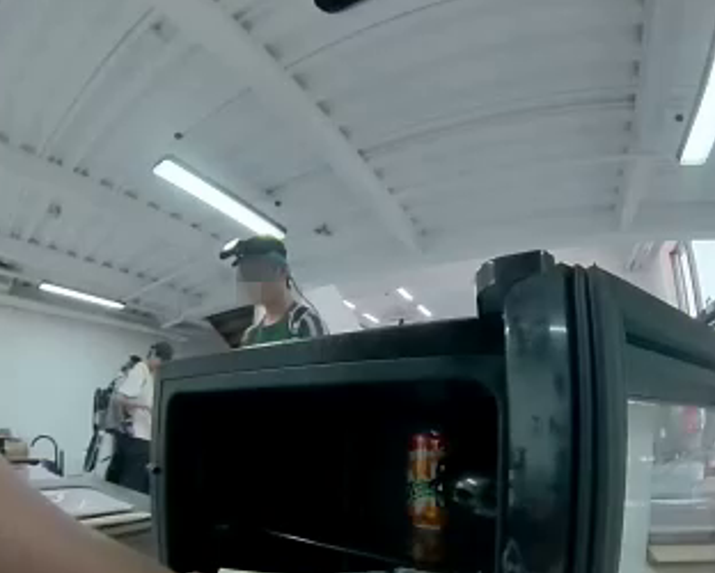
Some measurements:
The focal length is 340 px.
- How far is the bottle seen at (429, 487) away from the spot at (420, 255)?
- roughly 3.63 metres
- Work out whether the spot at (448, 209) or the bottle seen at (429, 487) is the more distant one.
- the spot at (448, 209)
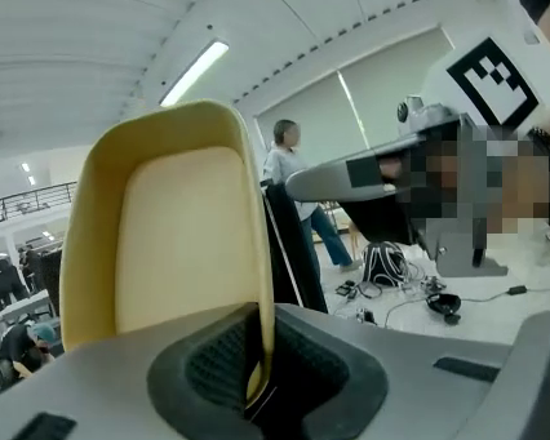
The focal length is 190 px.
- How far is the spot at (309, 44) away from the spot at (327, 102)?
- roughly 1.04 metres
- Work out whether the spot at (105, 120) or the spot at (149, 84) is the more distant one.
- the spot at (105, 120)
